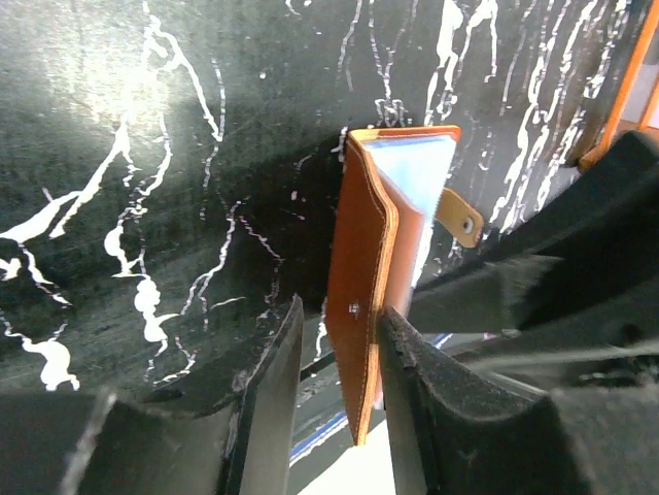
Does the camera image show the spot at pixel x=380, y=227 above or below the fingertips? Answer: Above
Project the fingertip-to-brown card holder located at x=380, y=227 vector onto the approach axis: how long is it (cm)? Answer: 1.2 centimeters
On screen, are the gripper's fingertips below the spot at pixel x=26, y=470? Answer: No
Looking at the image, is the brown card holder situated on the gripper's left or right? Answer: Right
